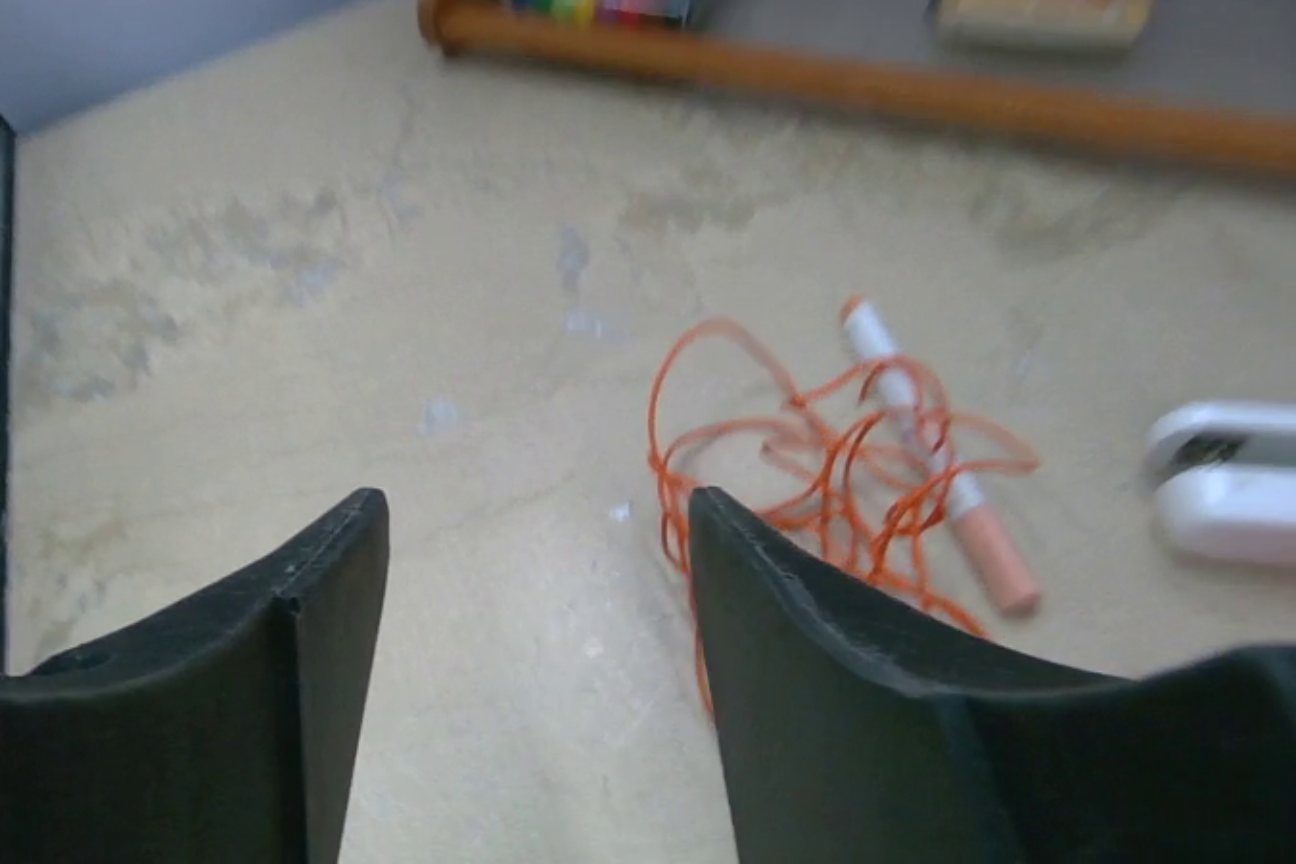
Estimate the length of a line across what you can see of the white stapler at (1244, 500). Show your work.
True size ≈ 4.6 cm
Opposite edges: (1241, 563), (1249, 402)
Size in the image = √((1249 − 1241)² + (563 − 402)²) = 161 px
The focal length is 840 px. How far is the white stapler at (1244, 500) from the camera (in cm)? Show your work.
Distance = focal length × true size / size in the image = 840 × 4.6 / 161 = 24.0 cm
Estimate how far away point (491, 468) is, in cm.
30.9
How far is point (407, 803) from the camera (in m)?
0.247
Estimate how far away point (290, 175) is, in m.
0.437
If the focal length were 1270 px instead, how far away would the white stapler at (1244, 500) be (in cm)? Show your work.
Distance = focal length × true size / size in the image = 1270 × 4.6 / 161 = 36.3 cm
